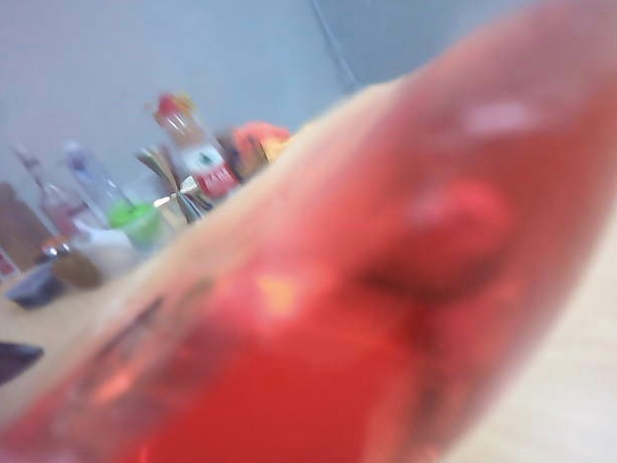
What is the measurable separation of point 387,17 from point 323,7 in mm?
376

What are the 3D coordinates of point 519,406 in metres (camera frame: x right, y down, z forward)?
(0.124, 0.103, 0.272)

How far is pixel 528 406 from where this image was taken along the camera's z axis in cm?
26.9

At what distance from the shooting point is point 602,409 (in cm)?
24.7

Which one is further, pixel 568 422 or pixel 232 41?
pixel 232 41

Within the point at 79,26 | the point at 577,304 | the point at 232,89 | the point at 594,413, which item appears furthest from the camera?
the point at 232,89

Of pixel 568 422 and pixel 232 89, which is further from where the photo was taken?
pixel 232 89

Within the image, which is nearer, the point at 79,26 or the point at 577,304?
the point at 577,304

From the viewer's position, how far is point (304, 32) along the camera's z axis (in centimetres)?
223.9

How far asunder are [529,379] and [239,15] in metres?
1.890

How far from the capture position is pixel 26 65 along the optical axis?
1127mm

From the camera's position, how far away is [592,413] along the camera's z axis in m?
0.248

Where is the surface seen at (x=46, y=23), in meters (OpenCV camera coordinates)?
(-0.674, -0.534, 1.184)

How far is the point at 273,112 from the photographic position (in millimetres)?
1955

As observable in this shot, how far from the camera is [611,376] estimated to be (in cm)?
26.2

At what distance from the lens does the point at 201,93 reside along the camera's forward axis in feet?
5.340

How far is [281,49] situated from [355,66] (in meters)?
0.558

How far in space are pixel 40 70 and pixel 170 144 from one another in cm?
57.2

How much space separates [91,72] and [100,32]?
13.6 cm

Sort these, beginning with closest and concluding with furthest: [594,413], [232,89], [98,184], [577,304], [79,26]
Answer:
[594,413]
[577,304]
[98,184]
[79,26]
[232,89]

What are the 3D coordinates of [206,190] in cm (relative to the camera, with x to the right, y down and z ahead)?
(-18.5, -7.5, 83.7)

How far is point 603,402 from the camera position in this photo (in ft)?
0.821

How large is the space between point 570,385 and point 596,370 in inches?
0.70
